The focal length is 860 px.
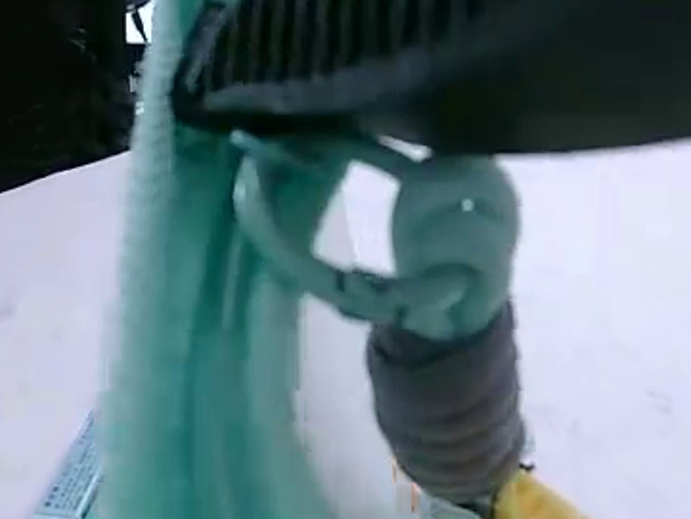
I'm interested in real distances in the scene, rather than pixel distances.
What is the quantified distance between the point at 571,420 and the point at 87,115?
491 mm

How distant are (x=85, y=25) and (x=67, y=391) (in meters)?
0.387

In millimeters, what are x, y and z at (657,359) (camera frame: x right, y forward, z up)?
(133, 370, -43)

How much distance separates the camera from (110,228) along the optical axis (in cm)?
44.4

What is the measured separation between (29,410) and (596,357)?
9.35 inches

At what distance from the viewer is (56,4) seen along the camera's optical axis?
629mm

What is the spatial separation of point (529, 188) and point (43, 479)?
0.996ft

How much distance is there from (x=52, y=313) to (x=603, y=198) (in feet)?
0.966

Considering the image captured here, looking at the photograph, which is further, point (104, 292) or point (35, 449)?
point (104, 292)

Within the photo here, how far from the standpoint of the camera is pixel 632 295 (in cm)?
40.8

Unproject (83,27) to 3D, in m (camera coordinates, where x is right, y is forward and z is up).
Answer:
(-0.194, 0.657, 0.171)

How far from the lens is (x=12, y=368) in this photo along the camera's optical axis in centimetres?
36.0

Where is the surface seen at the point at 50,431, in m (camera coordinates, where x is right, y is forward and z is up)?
(-0.116, 0.334, -0.068)

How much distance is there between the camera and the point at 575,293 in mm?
410

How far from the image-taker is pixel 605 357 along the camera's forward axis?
372 mm

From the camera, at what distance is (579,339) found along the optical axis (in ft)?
1.249

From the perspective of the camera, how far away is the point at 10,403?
0.345 m

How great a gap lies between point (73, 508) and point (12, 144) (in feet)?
1.464

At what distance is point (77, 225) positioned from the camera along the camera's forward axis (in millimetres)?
446
